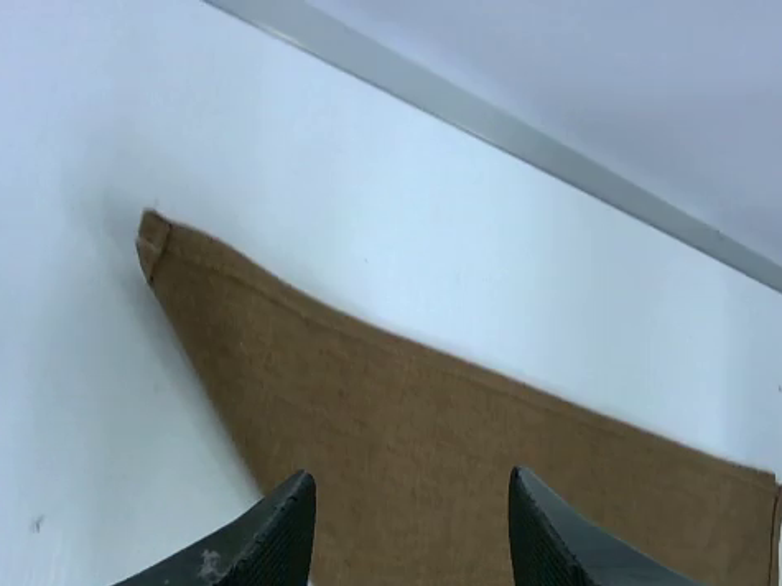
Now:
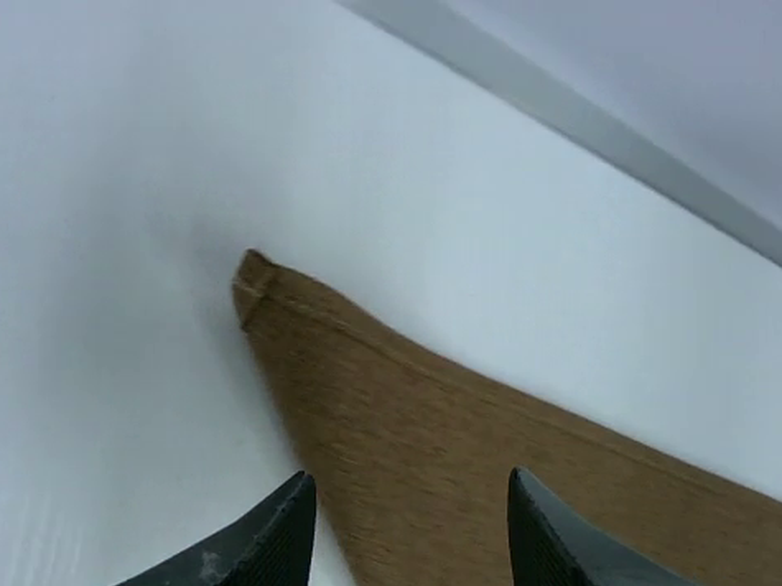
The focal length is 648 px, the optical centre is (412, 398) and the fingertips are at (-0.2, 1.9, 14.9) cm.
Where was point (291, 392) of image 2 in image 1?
[195, 336]
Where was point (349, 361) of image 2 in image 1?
[245, 306]
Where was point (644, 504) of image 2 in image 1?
[551, 447]
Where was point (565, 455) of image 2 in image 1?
[468, 401]
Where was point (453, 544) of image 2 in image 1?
[364, 478]
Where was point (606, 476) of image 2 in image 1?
[511, 421]
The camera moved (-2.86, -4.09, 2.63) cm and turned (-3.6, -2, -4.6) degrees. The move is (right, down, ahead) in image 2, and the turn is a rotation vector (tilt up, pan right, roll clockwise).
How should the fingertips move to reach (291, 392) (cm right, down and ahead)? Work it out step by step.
In image 1: (195, 336)
Lens distortion: small
With the camera's turn undone = (195, 336) rotated by (3.6, 2, 4.6) degrees = (225, 279)
Disparity in y = 279 − 392 = -113 px
Pixels from centre = 279 − 398 = -119 px
Depth = (focal length × move down − pixels from centre × move ahead) ÷ disparity = (648 × (-4.09) − (-119) × 2.63) ÷ (-113) = (-2650.32 − (-312.97)) ÷ (-113) = -2337.35 ÷ (-113) = 20.7 cm
Right of the camera = (x − centre x) × depth ÷ focal length = (291 − 412) × 20.7 ÷ 648 = -3.9 cm
Down from the camera = (y − centre y) × depth ÷ focal length = (392 − 398) × 20.7 ÷ 648 = -0.2 cm
Offset = (right, down, depth) − fingertips = (-3.9, -0.2, 20.7) − (-0.2, 1.9, 14.9) = (-3.7, -2.1, 5.8) cm
Between the fingers? no
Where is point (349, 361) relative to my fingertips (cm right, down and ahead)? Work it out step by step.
In image 1: (245, 306)
Lens distortion: small
With the camera's turn undone = (245, 306) rotated by (3.6, 2, 4.6) degrees = (277, 253)
Disparity in y = 253 − 361 = -108 px
Pixels from centre = 253 − 398 = -145 px
Depth = (focal length × move down − pixels from centre × move ahead) ÷ disparity = (648 × (-4.09) − (-145) × 2.63) ÷ (-108) = (-2650.32 − (-381.35)) ÷ (-108) = -2268.97 ÷ (-108) = 21.0 cm
Right of the camera = (x − centre x) × depth ÷ focal length = (349 − 412) × 21.0 ÷ 648 = -2.0 cm
Down from the camera = (y − centre y) × depth ÷ focal length = (361 − 398) × 21.0 ÷ 648 = -1.2 cm
Offset = (right, down, depth) − fingertips = (-2.0, -1.2, 21.0) − (-0.2, 1.9, 14.9) = (-1.8, -3.1, 6.1) cm
Between the fingers? no
